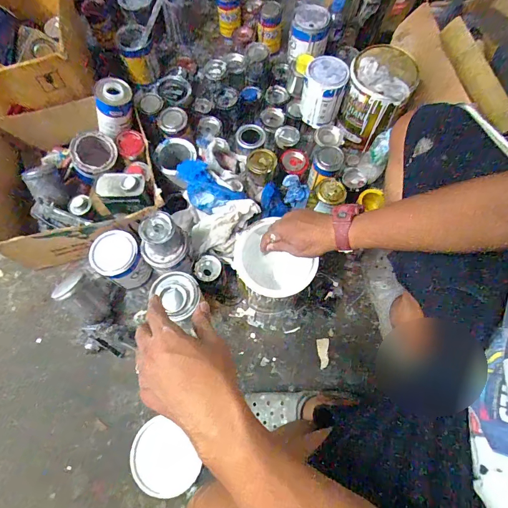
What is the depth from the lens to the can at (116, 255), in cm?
83.6
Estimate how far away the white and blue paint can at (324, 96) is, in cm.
90.8
